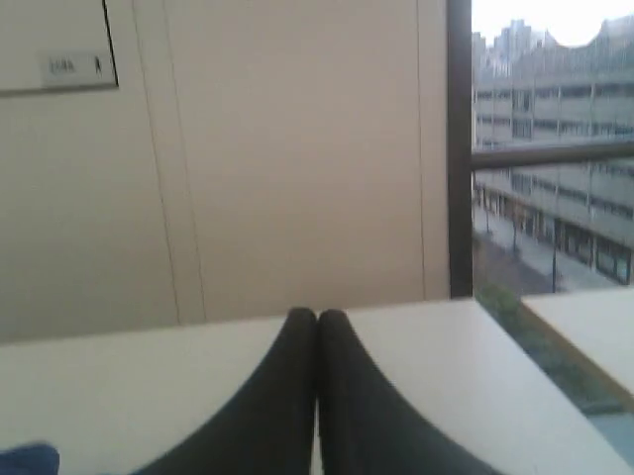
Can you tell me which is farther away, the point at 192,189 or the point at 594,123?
The point at 594,123.
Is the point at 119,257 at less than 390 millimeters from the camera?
No.
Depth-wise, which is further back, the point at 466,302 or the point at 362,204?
The point at 362,204.
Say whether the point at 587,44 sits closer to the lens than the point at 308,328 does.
No.
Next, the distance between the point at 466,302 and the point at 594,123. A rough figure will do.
555 millimeters.
